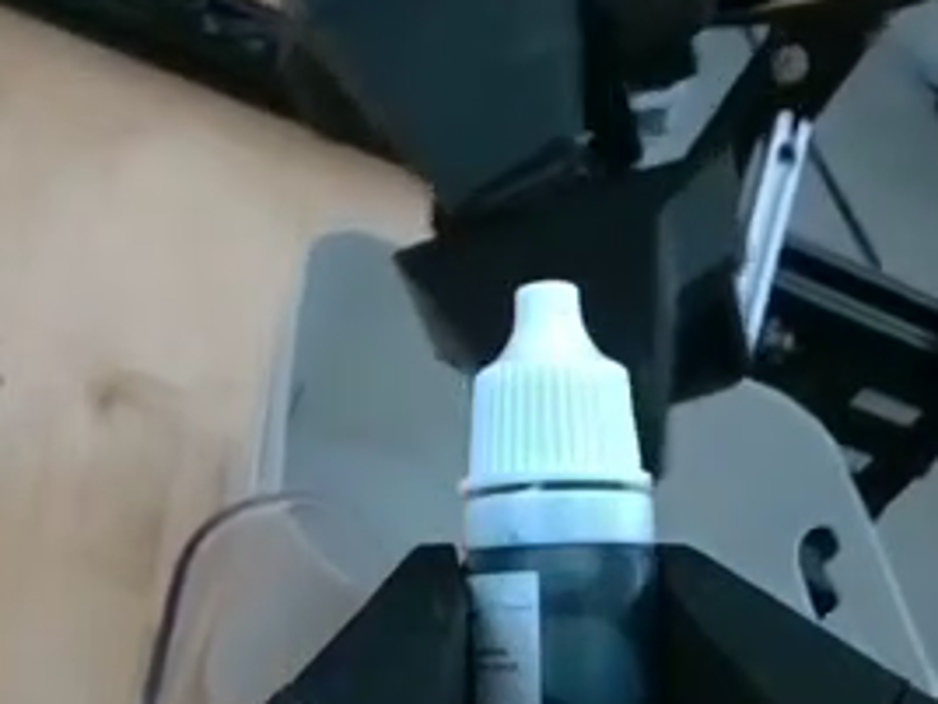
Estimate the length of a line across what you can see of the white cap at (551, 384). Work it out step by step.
Actual span ≈ 1.4 cm
Edge pixels: (473, 388), (627, 382)
Span in pixels = √((627 - 473)² + (388 - 382)²) = 154 px
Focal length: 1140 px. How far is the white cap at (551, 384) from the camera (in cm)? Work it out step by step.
Distance = focal length × actual span / span in pixels = 1140 × 1.4 / 154 = 10.4 cm
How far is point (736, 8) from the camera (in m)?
0.202
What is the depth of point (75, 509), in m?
0.327
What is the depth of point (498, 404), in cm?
10.6
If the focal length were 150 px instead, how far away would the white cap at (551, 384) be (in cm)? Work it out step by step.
Distance = focal length × actual span / span in pixels = 150 × 1.4 / 154 = 1.4 cm
